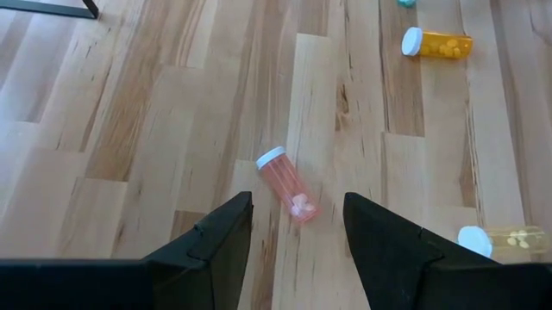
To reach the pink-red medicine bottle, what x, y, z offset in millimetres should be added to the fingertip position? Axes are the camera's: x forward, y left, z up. (133, 9, 7)
